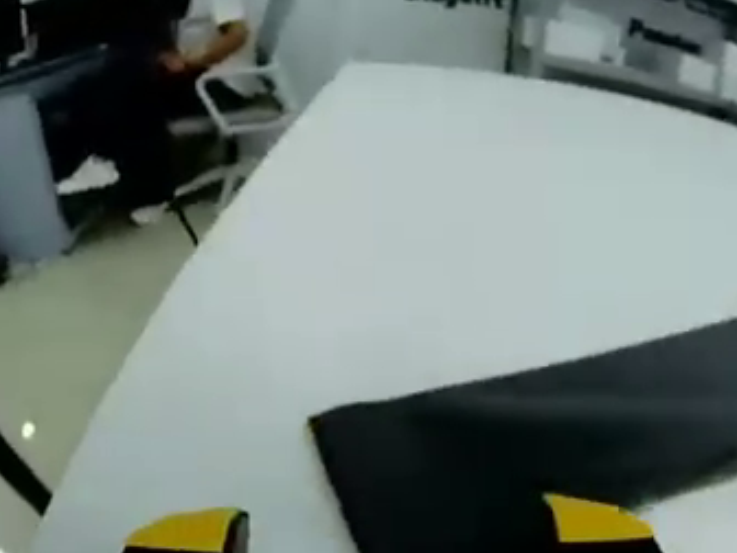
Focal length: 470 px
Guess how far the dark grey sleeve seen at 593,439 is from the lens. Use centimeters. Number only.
15.9
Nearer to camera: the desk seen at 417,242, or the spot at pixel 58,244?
desk seen at 417,242
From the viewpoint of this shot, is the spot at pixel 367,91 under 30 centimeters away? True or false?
False
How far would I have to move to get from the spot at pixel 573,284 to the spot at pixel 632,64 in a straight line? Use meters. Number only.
2.681
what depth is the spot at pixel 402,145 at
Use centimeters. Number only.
43.3
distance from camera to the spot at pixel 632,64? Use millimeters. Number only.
2177
